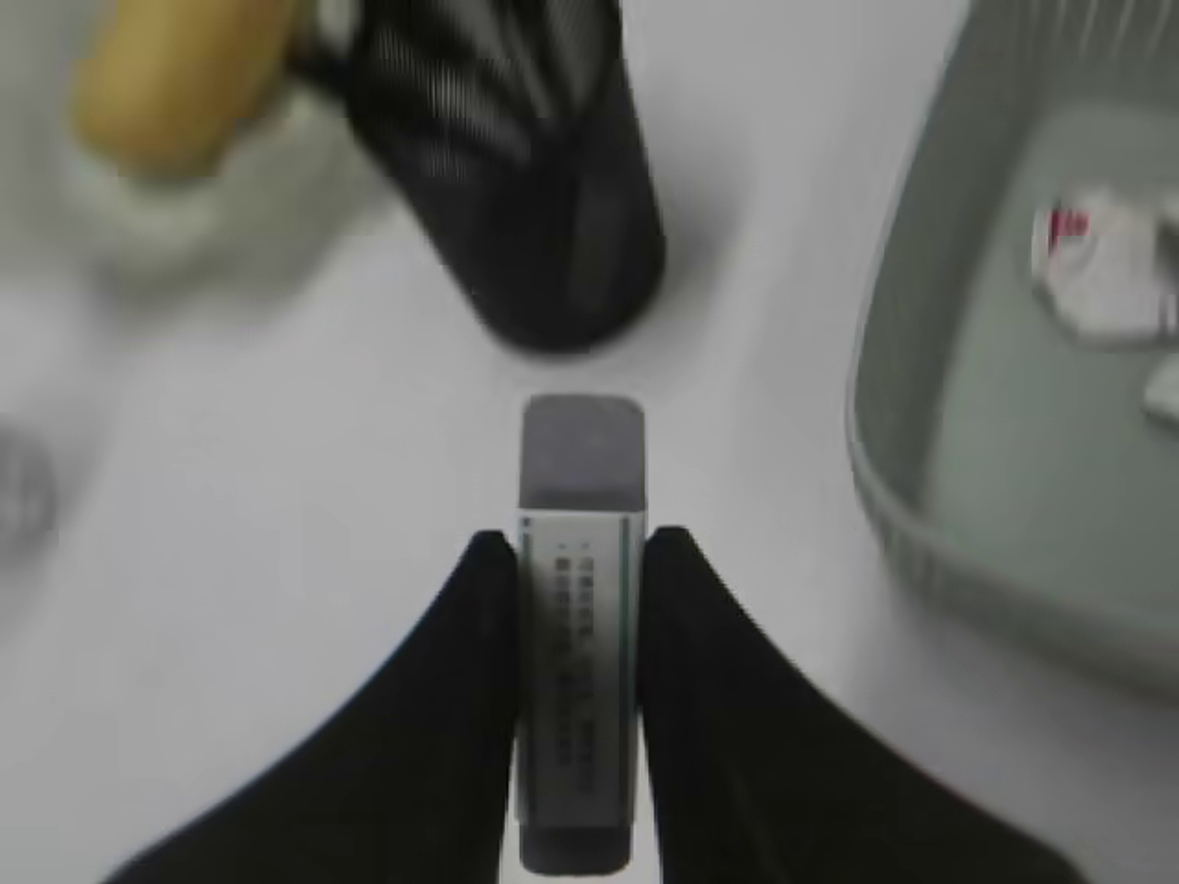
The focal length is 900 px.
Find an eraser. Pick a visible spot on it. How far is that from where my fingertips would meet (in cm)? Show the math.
Where the fingertips would meet: pixel (584, 597), depth ≈ 12.1 cm
Eraser: pixel (583, 477), depth ≈ 10.5 cm
Ahead = object depth − fingertip depth = 10.5 − 12.1 = -1.6 cm
Right of the fingertips ≈ 0.0 cm
Down from the fingertips ≈ -1.7 cm
Straight-line distance = √(ahead² + right² + down²) = √((-1.6)² + 0.0² + (-1.7)²) = 2.3 cm
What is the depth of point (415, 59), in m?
0.247
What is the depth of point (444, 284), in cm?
34.4
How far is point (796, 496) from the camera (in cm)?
28.9
